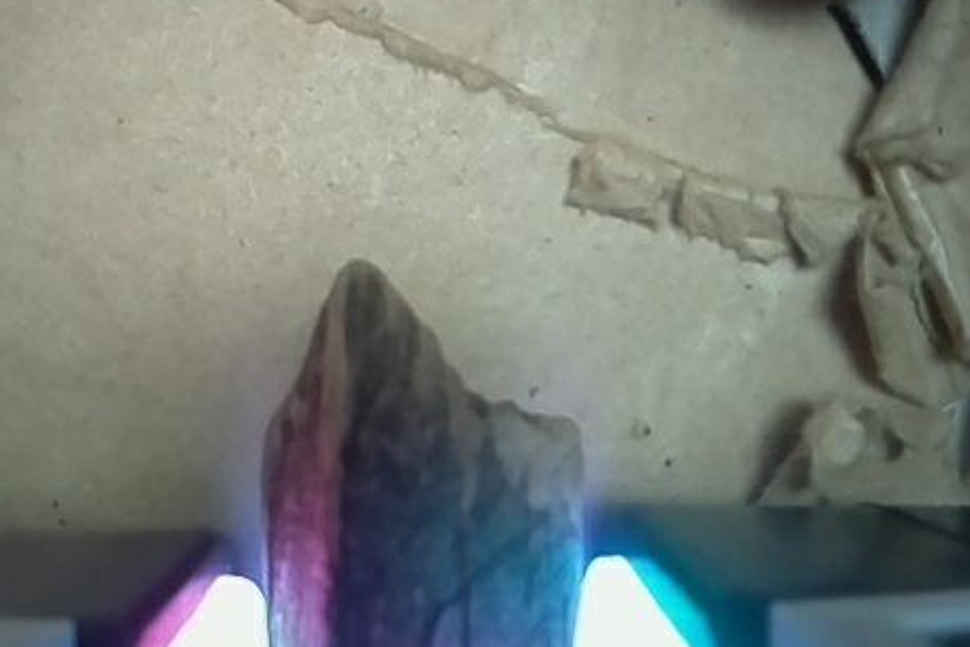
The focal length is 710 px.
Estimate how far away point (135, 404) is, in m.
0.061
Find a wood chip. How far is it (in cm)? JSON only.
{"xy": [419, 524], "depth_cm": 5.9}
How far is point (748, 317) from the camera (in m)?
0.062
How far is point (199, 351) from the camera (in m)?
0.062
